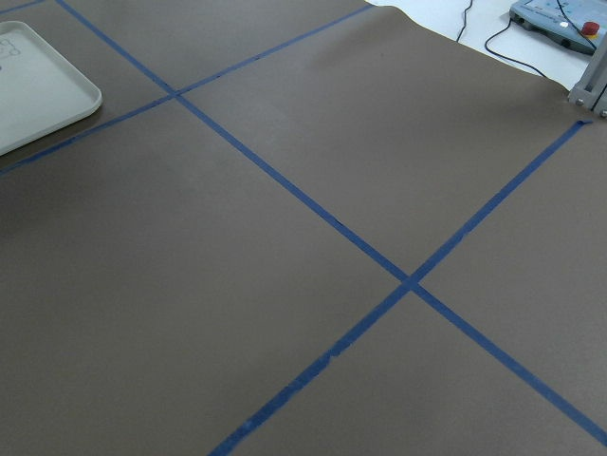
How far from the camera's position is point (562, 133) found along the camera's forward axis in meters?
0.539

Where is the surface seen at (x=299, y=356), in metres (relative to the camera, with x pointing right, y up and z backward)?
(-0.004, -0.106, -0.357)

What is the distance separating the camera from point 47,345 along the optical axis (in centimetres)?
36.1

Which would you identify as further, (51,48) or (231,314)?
(51,48)

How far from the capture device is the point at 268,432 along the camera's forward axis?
0.320 m

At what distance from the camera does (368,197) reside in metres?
0.469

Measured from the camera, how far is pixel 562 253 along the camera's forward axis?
42.4cm

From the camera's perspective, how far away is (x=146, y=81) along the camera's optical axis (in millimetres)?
607

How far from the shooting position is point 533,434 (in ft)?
1.050

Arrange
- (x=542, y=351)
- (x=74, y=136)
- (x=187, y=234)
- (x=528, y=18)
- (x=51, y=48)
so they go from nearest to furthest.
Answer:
(x=542, y=351), (x=187, y=234), (x=74, y=136), (x=51, y=48), (x=528, y=18)

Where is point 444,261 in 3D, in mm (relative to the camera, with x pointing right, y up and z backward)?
(133, -33, -417)

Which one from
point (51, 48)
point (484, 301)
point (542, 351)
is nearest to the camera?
point (542, 351)

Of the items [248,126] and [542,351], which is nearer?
[542,351]

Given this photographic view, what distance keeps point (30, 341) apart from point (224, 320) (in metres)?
0.160

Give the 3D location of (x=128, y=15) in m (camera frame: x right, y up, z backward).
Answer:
(-0.293, 0.350, -0.728)

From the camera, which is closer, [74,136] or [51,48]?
[74,136]

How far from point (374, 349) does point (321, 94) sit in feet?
1.182

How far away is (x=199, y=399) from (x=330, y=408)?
100 millimetres

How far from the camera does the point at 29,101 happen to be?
0.574 metres

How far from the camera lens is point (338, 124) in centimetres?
54.8

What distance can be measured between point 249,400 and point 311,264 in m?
0.134

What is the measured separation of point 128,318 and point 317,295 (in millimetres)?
164

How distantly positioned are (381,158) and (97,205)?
0.316 metres
